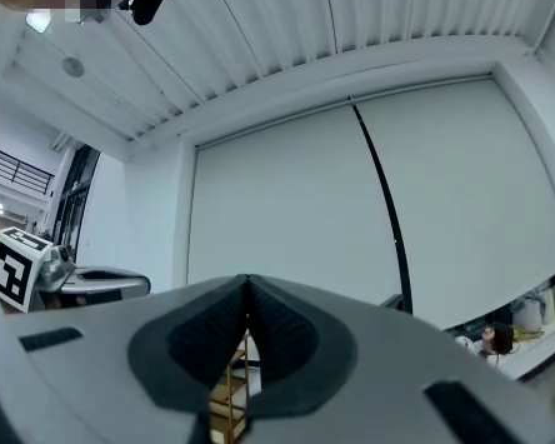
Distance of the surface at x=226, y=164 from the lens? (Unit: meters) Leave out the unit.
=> 1.85
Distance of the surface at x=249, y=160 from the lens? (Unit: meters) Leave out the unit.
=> 1.78
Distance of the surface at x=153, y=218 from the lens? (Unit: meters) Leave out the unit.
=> 1.75
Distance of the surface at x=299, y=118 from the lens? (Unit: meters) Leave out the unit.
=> 1.72
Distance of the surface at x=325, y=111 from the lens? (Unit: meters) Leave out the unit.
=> 1.65
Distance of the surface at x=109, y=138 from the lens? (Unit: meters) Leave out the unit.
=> 1.83
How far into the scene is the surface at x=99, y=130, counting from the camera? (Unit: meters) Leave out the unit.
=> 1.66
